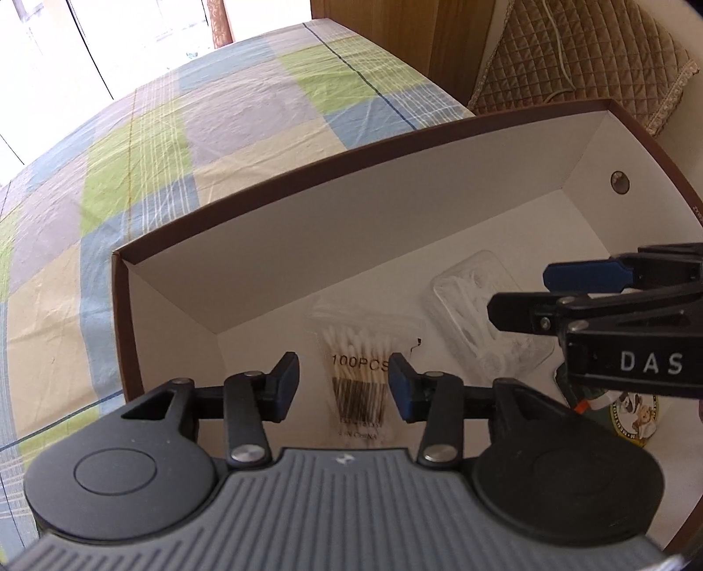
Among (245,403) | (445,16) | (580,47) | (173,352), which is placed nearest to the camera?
(245,403)

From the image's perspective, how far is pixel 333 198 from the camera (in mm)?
149

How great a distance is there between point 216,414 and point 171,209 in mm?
243

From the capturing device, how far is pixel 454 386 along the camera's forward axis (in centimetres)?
8.8

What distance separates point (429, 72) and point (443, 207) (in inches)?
26.87

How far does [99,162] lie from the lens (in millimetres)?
309

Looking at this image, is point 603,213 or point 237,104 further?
point 237,104

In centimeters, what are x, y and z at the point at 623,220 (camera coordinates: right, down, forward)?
(23.6, -5.1, 20.0)

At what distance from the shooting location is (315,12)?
42.9 cm

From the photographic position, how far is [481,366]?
7.21 inches

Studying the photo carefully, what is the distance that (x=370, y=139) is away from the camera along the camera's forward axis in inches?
11.55

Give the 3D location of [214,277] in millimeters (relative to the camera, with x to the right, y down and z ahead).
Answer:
(-67, -2, 159)

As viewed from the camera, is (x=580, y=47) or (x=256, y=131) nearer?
(x=256, y=131)

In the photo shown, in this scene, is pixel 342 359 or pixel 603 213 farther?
pixel 603 213

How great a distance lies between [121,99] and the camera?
1.221ft

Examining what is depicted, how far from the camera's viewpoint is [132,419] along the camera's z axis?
0.068 m

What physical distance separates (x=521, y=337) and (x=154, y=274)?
211 mm

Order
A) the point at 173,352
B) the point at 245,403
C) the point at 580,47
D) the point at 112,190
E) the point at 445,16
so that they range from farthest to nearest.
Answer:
1. the point at 445,16
2. the point at 580,47
3. the point at 112,190
4. the point at 173,352
5. the point at 245,403

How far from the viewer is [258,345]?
210 millimetres

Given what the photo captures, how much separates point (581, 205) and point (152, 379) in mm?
342

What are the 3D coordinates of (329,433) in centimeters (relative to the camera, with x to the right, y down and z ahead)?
(-1.0, 9.2, 18.3)

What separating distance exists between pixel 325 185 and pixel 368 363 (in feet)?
0.324

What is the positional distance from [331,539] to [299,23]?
638 millimetres
